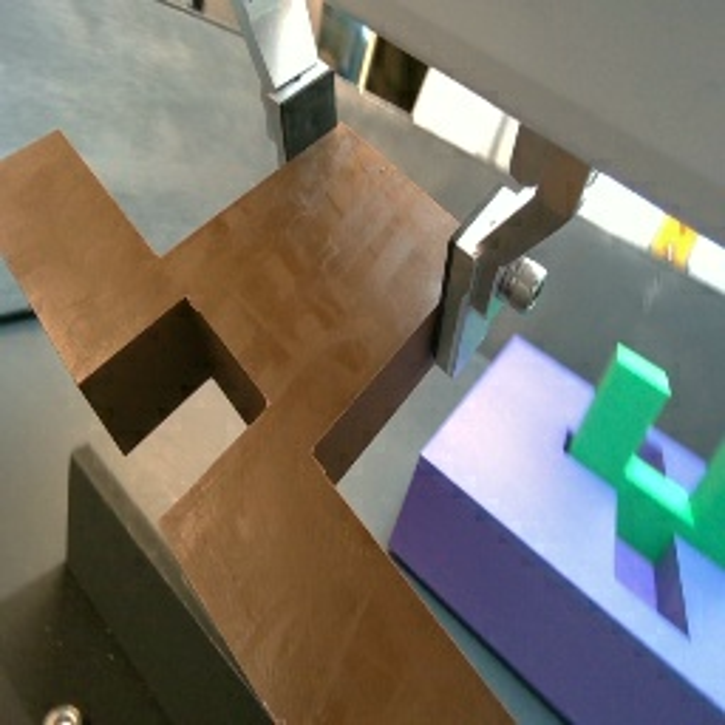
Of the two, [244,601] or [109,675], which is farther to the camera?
[109,675]

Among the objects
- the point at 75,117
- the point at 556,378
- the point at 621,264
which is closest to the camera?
the point at 75,117

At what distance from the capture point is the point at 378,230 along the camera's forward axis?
0.441 ft

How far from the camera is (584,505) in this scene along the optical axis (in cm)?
24.6

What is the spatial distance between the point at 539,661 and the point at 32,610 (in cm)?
21.5

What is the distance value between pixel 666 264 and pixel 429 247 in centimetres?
41.2

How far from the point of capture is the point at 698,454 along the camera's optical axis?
0.417m

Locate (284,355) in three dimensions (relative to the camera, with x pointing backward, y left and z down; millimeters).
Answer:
(-110, 17, -1)

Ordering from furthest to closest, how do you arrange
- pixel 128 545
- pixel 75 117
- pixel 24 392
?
pixel 75 117
pixel 24 392
pixel 128 545

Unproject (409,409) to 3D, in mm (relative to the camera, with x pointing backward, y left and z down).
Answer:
(-365, -45, 29)

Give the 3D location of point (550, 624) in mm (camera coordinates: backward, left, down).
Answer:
(-204, -91, 92)

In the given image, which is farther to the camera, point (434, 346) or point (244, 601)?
point (434, 346)

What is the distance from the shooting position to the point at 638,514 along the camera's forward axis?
0.877ft

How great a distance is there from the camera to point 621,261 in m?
0.442

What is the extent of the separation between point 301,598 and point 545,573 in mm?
157

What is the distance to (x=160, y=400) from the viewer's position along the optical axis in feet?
0.409

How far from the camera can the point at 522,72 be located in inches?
2.70

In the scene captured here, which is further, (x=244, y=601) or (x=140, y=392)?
(x=140, y=392)

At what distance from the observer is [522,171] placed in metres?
0.108

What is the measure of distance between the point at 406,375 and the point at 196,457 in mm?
167

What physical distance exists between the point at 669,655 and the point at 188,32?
0.507 metres

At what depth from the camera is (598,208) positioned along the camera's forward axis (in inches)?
21.12

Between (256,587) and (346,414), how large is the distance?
0.115 ft
